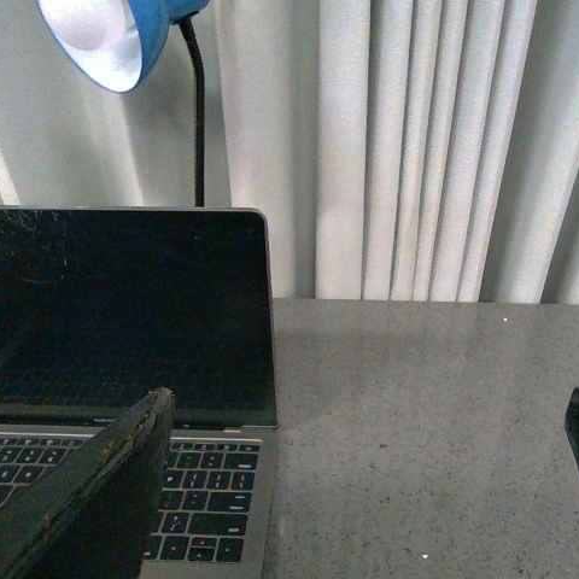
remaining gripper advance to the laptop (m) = 0.229
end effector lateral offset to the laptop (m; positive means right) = -0.196
